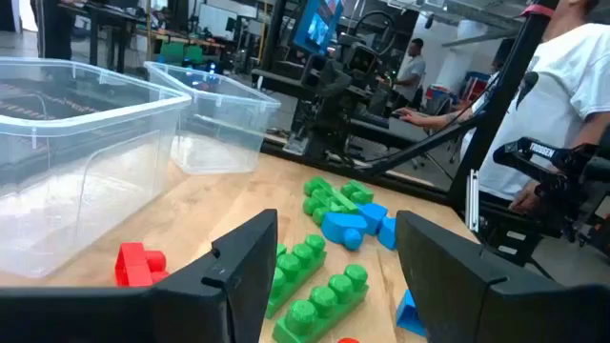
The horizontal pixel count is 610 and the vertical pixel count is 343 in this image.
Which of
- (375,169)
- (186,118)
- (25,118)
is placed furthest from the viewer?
(375,169)

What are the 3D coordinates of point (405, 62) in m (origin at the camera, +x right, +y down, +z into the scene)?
(1.560, -1.785, 4.882)

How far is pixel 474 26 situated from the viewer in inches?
187.59

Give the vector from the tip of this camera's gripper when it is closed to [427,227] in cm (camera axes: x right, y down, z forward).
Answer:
(2.4, -0.4, -2.1)

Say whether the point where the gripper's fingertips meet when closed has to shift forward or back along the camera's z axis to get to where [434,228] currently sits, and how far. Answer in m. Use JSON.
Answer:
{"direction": "back", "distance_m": 0.022}

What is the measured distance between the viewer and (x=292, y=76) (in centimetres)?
132.4

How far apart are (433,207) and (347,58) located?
0.40 metres

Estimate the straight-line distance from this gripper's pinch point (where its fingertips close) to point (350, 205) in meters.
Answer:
0.43

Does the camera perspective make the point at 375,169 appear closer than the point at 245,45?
Yes

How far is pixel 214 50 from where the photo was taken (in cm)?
501.9

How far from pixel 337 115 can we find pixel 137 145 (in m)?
0.47

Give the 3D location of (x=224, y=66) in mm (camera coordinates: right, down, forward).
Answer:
(-1371, -1802, 5108)

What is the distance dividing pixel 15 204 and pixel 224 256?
27.4cm

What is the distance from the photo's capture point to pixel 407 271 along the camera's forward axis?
0.316 feet

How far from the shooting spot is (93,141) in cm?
27.3

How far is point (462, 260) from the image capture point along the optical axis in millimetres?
68

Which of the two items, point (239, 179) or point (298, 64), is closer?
point (239, 179)

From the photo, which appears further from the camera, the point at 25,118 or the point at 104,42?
the point at 104,42

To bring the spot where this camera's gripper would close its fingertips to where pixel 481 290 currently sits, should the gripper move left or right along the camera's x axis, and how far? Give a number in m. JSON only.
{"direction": "right", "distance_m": 0.024}

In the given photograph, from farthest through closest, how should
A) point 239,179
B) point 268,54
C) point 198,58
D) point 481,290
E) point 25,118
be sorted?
point 198,58 → point 268,54 → point 239,179 → point 25,118 → point 481,290

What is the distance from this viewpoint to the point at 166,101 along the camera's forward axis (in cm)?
36.7

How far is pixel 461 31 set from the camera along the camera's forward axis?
15.774ft

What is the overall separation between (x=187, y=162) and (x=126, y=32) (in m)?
4.22

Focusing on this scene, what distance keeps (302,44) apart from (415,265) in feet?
4.47

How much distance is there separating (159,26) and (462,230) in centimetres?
491.1

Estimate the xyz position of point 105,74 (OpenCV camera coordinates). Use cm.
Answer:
(-28.3, -14.0, 42.9)

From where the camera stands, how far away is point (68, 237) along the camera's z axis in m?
0.29
